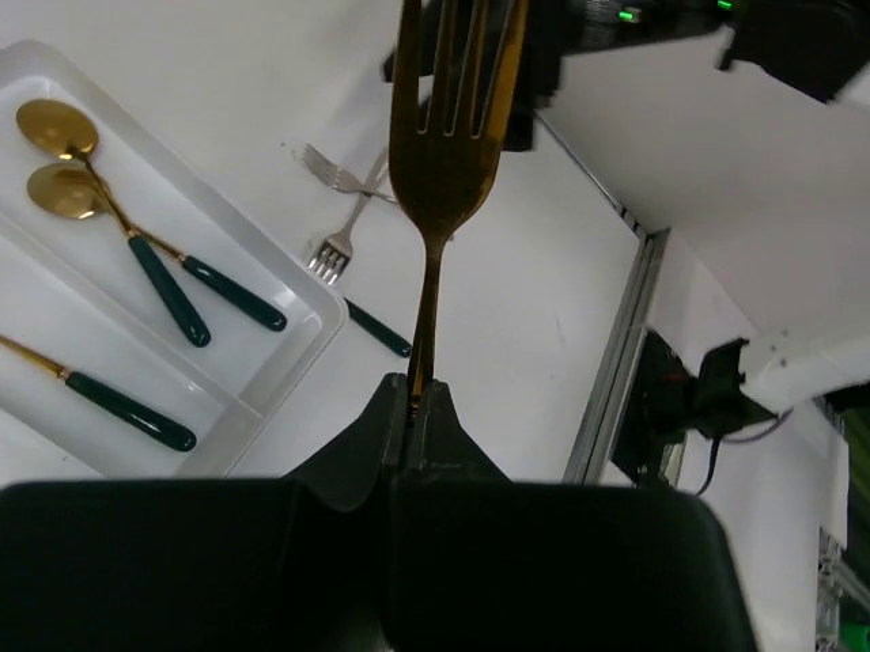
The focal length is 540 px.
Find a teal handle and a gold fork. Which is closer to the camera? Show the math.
Teal handle: pixel (158, 427), depth ≈ 33.5 cm
Gold fork: pixel (445, 156), depth ≈ 12.4 cm
Compare the depths: 12.4 < 33.5
Closer: gold fork
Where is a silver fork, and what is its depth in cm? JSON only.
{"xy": [336, 177], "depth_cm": 47.3}
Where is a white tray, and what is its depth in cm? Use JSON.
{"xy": [79, 302], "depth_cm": 33.6}
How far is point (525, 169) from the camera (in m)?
0.634
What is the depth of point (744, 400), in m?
0.529
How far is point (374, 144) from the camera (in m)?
0.508
